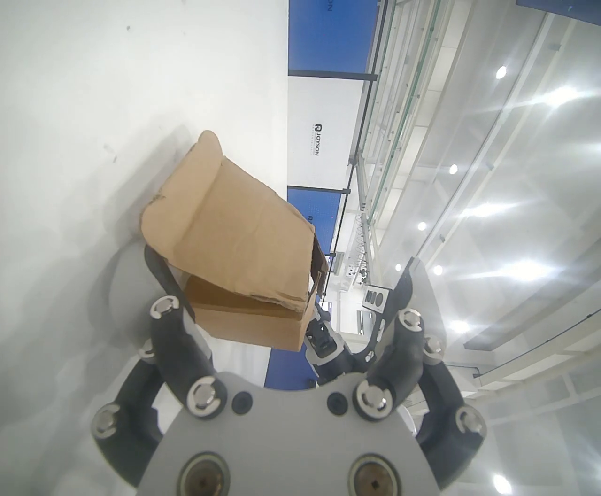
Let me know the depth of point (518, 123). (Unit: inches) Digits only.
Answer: 123.5
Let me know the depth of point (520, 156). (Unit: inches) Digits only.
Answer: 128.5
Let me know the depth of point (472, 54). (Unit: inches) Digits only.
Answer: 142.0
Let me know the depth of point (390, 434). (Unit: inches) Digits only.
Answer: 2.0
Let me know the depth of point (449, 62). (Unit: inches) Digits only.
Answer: 155.6
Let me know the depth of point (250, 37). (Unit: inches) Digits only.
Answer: 9.2
